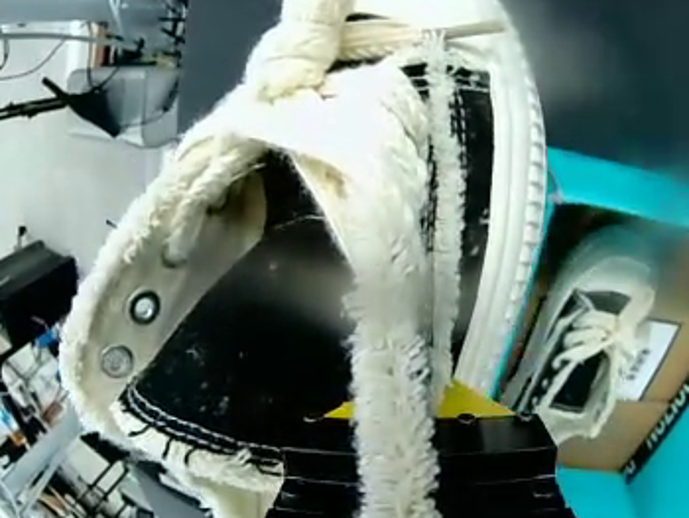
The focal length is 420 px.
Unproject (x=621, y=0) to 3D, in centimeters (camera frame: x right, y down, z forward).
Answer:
(22.4, -21.9, 24.3)

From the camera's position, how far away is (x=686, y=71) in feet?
0.795

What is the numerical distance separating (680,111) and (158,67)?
1.150m

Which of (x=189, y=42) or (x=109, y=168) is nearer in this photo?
(x=189, y=42)

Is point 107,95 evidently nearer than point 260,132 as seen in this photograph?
No

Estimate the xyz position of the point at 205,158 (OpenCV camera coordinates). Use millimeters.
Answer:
(-34, -23, 95)

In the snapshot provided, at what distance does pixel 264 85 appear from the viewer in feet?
0.322

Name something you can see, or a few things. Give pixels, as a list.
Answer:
- sneaker (361,213)

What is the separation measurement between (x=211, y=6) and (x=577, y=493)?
0.718m

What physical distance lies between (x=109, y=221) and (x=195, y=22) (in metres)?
1.571

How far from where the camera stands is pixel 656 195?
0.688 feet

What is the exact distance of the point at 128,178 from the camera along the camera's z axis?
151.7cm

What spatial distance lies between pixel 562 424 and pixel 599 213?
194 mm

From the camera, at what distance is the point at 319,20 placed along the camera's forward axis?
0.100 meters

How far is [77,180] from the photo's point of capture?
1.667m

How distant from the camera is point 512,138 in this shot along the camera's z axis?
10.1 centimetres

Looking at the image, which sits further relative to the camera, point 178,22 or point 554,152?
point 178,22

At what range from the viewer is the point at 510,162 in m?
0.102
